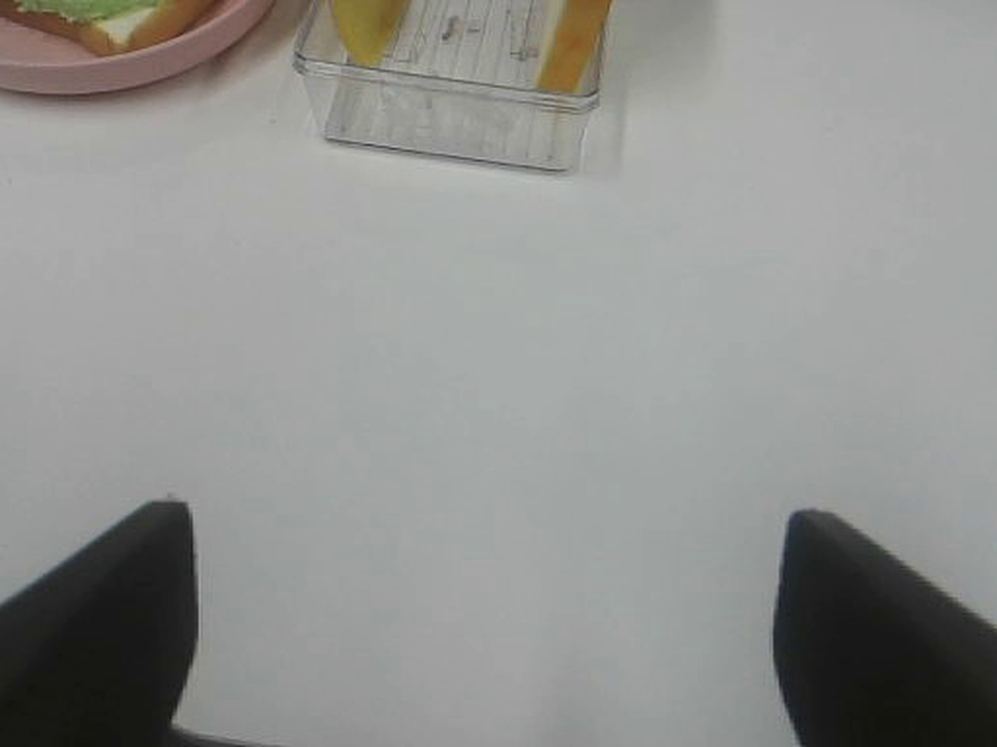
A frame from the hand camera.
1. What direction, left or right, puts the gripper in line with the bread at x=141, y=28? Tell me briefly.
In the photo, the bread at x=141, y=28 is found to the left of the gripper.
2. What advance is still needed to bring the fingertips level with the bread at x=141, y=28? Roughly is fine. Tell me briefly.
Along the tool axis, the bread at x=141, y=28 sits beyond the tool tip by 375 millimeters.
